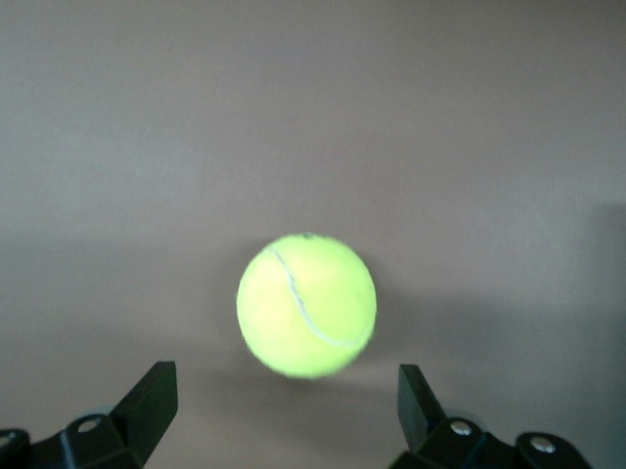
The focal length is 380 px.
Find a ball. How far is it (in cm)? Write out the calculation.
Pixel: (306, 306)
Edge pixels: (306, 234), (306, 378)
Span in the image = 378 - 234 = 144 px
Real span ≈ 6.9 cm
Depth = focal length × real span / span in the image = 380 × 6.9 / 144 = 18.2 cm
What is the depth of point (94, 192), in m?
0.216
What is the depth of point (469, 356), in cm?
21.3
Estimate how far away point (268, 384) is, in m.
0.213
